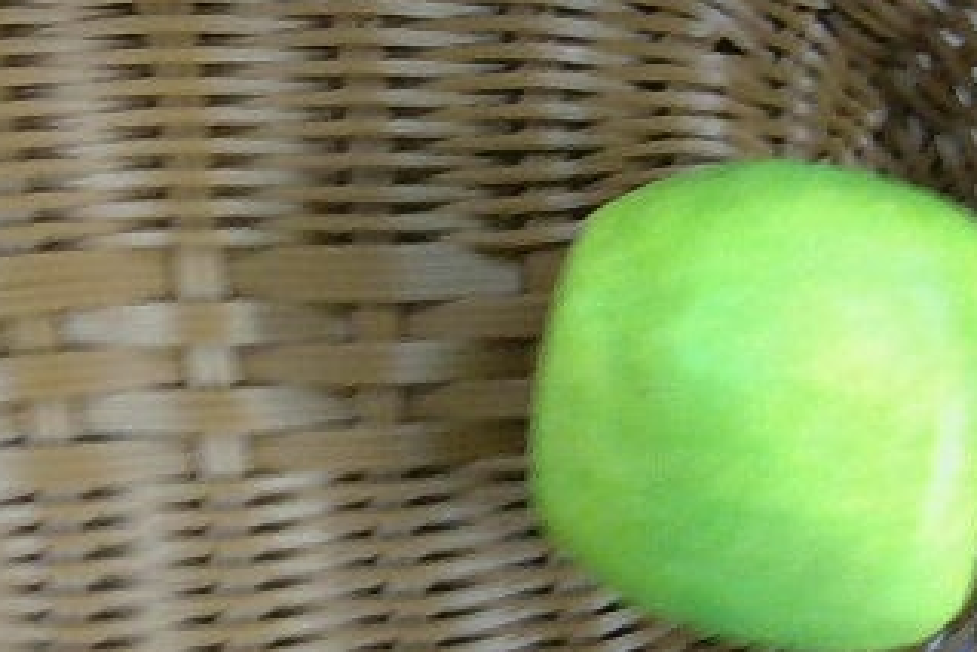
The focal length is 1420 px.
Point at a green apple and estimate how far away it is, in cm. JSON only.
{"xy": [776, 374], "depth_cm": 21.0}
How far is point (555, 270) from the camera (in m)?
0.274
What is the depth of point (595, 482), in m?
0.230
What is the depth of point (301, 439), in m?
0.269
